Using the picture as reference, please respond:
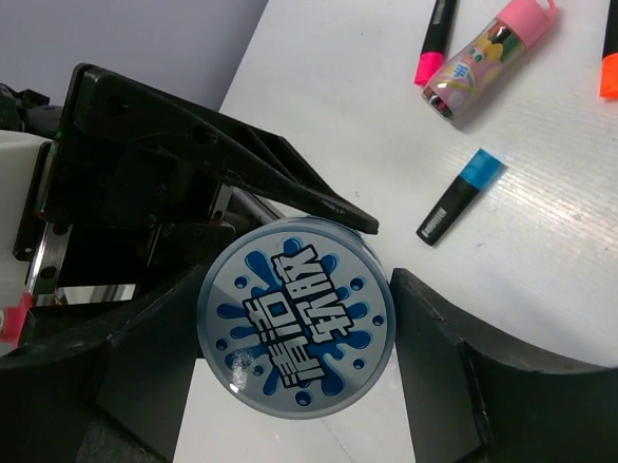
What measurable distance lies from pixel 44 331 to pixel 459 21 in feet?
1.548

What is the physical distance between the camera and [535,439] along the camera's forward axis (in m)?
0.055

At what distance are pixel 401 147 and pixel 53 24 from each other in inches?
21.34

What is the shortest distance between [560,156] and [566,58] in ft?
0.298

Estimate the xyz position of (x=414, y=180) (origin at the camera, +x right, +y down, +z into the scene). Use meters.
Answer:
(0.115, -0.055, 0.448)

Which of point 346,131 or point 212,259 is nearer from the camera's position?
point 212,259

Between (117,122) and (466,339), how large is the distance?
12.6cm

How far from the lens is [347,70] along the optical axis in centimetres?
54.9

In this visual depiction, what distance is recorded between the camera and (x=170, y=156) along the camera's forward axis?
161mm

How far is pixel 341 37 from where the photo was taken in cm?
56.9

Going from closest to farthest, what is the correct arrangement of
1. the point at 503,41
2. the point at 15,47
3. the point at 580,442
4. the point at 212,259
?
1. the point at 580,442
2. the point at 212,259
3. the point at 503,41
4. the point at 15,47

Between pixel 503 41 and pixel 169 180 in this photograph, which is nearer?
pixel 169 180

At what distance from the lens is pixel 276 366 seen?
126 mm

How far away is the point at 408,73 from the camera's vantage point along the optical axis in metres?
0.478

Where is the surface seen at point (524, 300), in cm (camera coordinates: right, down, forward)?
(18.5, 5.9, 35.2)

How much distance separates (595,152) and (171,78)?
25.91 inches

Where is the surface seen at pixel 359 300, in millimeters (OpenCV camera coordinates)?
(15, 20, 122)

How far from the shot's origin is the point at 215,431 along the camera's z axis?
61.7 centimetres

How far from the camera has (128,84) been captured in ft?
0.456

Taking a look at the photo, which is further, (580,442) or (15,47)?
(15,47)

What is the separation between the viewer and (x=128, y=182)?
15.8 cm

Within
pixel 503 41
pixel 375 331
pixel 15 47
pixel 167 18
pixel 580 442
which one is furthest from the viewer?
pixel 167 18

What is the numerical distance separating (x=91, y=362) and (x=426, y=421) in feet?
0.241
